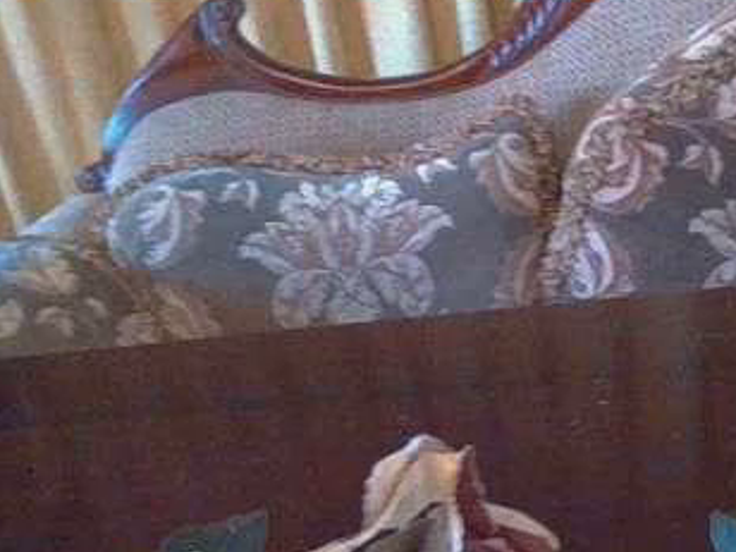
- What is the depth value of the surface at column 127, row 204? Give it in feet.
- 4.9 feet
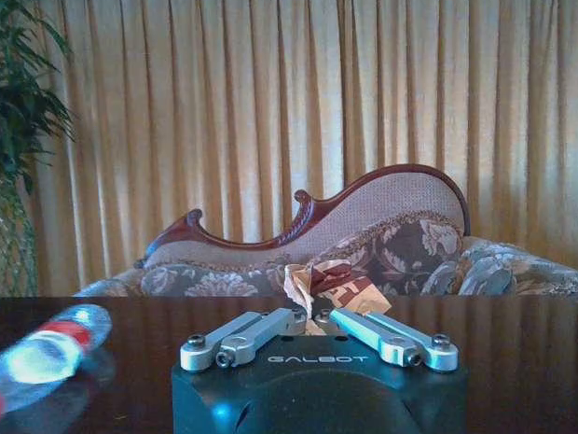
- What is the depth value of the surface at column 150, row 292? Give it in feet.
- 5.3 feet
